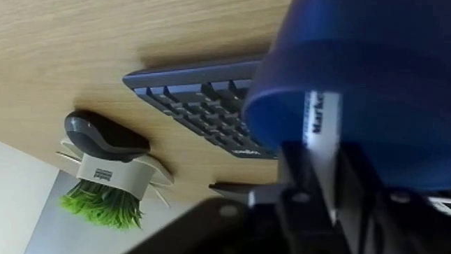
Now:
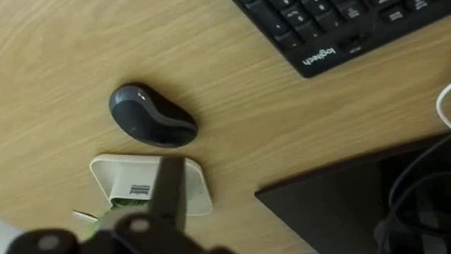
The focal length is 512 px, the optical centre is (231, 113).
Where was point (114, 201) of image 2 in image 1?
[81, 180]
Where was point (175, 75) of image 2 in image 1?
[123, 115]
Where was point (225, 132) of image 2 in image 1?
[178, 151]
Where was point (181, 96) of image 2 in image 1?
[132, 126]
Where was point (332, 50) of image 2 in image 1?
[257, 152]
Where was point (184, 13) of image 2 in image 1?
[121, 89]
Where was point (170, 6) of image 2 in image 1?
[106, 82]
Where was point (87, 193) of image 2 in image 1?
[66, 148]
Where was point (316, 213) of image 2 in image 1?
hidden
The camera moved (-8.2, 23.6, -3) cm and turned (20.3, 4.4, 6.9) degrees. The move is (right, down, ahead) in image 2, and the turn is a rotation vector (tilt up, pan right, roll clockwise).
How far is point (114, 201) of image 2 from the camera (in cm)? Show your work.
Match in image 1: (81, 180)
Lens distortion: small
With the camera's turn undone = (81, 180) rotated by (-20.3, -4.4, -6.9) degrees = (37, 411)
Shift in y = 411 - 201 = 210 px
Pixels from centre = 411 - 113 = 298 px
Depth = (focal length * move down - pixels from centre * move ahead) / shift = (512 * 23.6 - 298 * (-3)) / 210 = (12083.2 - (-894)) / 210 = 12977.2 / 210 = 61.8 cm
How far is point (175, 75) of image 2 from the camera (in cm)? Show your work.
Match in image 1: (123, 115)
Lens distortion: small
With the camera's turn undone = (123, 115) rotated by (-20.3, -4.4, -6.9) degrees = (84, 324)
Shift in y = 324 - 75 = 249 px
Pixels from centre = 324 - 113 = 211 px
Depth = (focal length * move down - pixels from centre * move ahead) / shift = (512 * 23.6 - 211 * (-3)) / 249 = (12083.2 - (-633)) / 249 = 12716.2 / 249 = 51.1 cm
